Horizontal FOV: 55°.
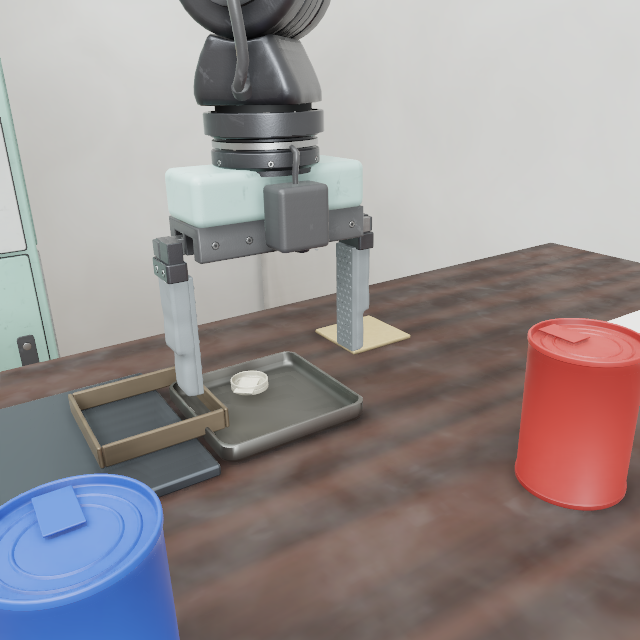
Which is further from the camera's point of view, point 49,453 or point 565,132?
point 565,132

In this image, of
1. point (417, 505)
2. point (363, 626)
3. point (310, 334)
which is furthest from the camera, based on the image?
point (310, 334)

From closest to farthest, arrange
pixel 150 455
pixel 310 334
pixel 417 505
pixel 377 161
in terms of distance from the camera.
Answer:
pixel 417 505, pixel 150 455, pixel 310 334, pixel 377 161

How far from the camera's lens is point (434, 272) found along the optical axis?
760 mm

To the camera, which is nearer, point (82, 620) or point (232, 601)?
point (82, 620)

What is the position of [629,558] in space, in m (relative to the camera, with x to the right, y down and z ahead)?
(0.153, 0.118, 0.303)

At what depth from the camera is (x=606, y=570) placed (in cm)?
29.6

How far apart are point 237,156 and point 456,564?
0.789ft

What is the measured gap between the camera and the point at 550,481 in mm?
340

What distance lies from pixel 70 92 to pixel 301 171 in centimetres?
181.4

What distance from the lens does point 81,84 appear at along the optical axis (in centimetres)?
189.1

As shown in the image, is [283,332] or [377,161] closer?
[283,332]

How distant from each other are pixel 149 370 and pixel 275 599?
0.920 ft

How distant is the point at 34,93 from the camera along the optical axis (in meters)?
1.83

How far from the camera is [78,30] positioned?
6.053 ft

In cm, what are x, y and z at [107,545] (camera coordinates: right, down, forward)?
(-6.9, 7.3, 19.9)

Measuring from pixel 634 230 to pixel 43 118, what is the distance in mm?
1659

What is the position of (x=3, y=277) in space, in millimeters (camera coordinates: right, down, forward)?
(-441, -59, 857)

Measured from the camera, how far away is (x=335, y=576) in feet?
0.98

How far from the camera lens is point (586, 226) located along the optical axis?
1163 mm

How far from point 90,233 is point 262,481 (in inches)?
73.00

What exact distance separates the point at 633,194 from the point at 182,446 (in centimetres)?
97.5

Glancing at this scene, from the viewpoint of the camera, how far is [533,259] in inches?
31.52
